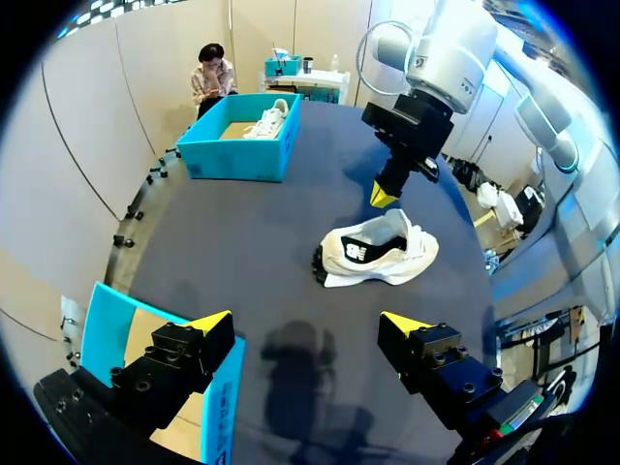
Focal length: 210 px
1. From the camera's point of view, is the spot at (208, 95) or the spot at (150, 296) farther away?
The spot at (208, 95).
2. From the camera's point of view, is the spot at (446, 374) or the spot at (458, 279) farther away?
The spot at (458, 279).
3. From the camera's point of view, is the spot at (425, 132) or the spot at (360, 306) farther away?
The spot at (360, 306).
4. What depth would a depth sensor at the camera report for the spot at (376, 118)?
It's roughly 7.7 inches from the lens.
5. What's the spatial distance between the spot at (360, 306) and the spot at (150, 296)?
It's about 18.6 inches.
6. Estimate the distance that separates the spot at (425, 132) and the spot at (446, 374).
I'd say 9.7 inches.
